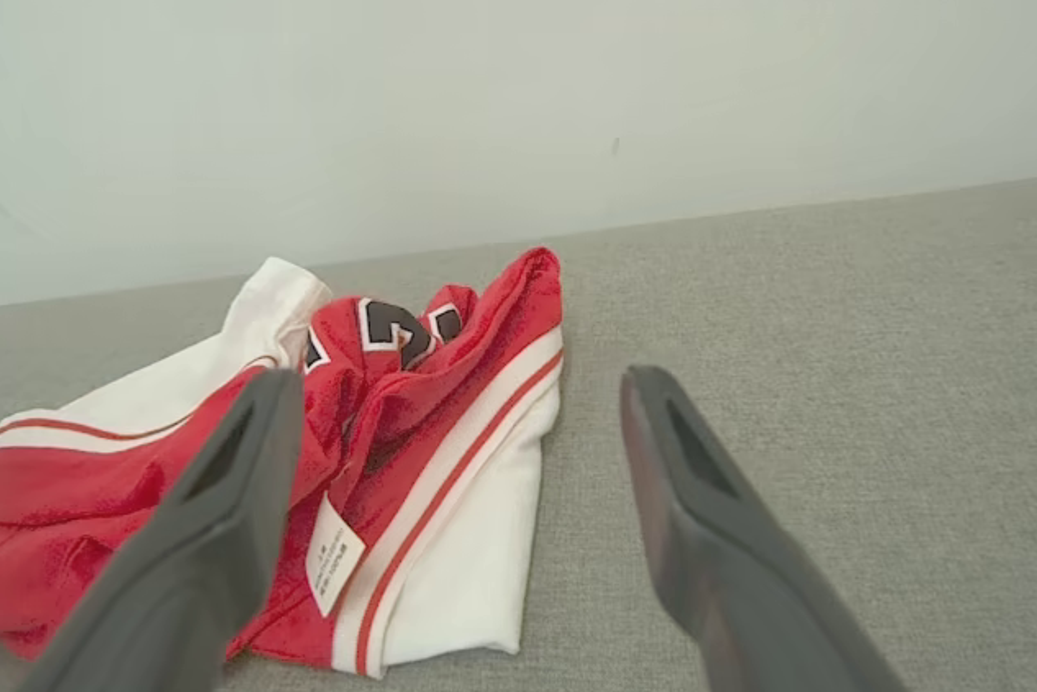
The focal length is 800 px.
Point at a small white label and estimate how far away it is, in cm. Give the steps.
Position in the image: (338, 548)
Edge pixels: (319, 612), (343, 521)
Apparent span = √((343 − 319)² + (612 − 521)²) = 94 px
Actual span ≈ 2.8 cm
Distance = focal length × actual span ÷ apparent span = 800 × 2.8 ÷ 94 = 23.8 cm
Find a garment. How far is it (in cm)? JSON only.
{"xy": [433, 387], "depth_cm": 27.1}
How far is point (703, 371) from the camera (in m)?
0.319
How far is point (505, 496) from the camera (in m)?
0.266
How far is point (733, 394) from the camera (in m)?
0.305
